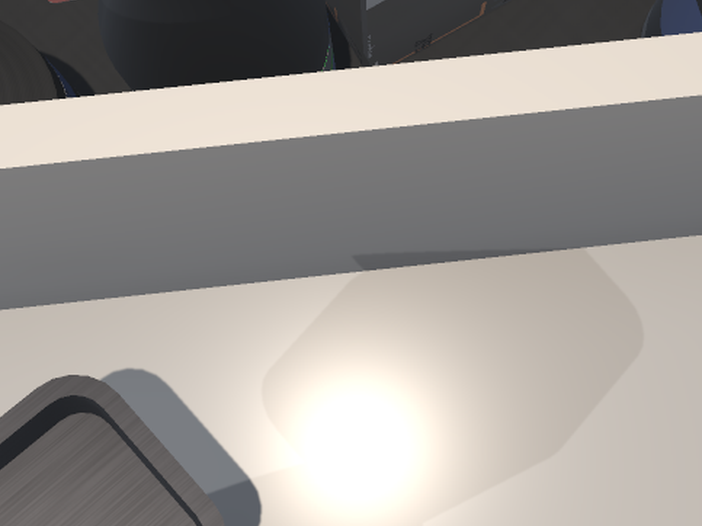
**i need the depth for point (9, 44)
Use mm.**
354 millimetres

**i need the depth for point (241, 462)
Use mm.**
436 millimetres

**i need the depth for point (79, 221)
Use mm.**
290 millimetres

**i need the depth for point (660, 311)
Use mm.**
438 millimetres

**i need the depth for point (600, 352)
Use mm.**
437 millimetres

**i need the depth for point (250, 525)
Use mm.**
433 millimetres

